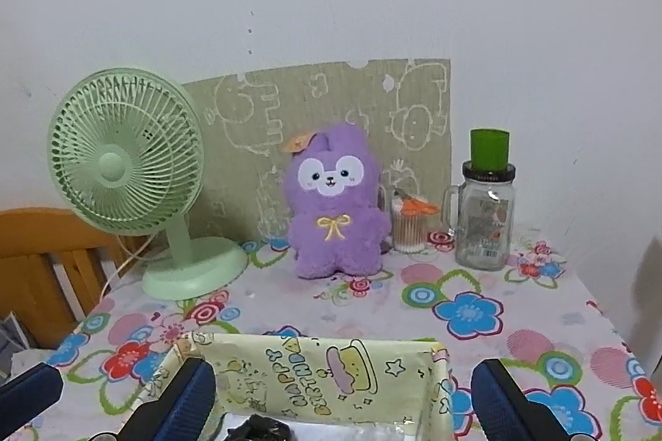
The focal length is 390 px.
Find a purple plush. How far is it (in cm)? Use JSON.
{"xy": [339, 229], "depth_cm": 50.4}
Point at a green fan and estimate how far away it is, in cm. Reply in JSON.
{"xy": [126, 160], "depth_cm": 37.4}
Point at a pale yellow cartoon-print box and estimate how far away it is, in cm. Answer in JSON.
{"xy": [305, 379], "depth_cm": 27.4}
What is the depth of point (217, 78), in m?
0.541
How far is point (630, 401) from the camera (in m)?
0.274
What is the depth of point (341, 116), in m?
0.564
